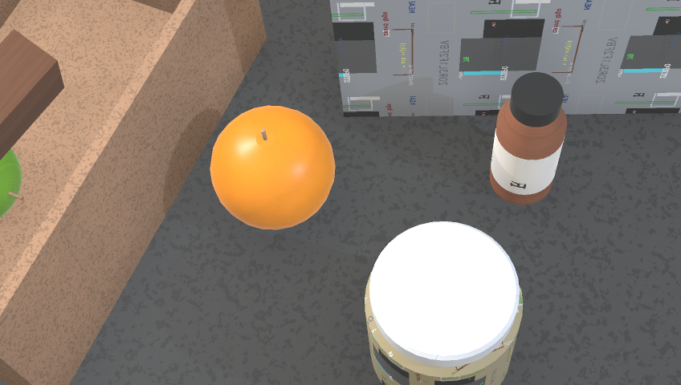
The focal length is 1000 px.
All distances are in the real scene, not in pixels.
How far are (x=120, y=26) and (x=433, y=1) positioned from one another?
274 millimetres

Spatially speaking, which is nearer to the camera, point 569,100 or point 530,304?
point 530,304

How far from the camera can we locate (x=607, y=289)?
0.634m

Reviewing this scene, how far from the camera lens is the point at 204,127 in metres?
0.689

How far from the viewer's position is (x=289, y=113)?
63.1 cm

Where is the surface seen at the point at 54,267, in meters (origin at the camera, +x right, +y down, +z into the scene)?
(-0.160, 0.042, 0.559)

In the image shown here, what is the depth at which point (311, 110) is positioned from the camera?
710 millimetres

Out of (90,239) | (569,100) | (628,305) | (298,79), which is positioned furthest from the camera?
(298,79)

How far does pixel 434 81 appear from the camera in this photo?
0.661 metres

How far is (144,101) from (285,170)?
0.093m

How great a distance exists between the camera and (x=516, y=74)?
0.652 m

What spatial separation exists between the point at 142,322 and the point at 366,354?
0.479 ft

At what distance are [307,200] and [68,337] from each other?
6.57 inches

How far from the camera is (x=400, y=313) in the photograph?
52.6cm

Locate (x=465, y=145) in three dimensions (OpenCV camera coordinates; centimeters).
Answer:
(8.6, -3.2, 68.8)

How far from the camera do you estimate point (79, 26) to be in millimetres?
754

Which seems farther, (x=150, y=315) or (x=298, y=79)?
(x=298, y=79)
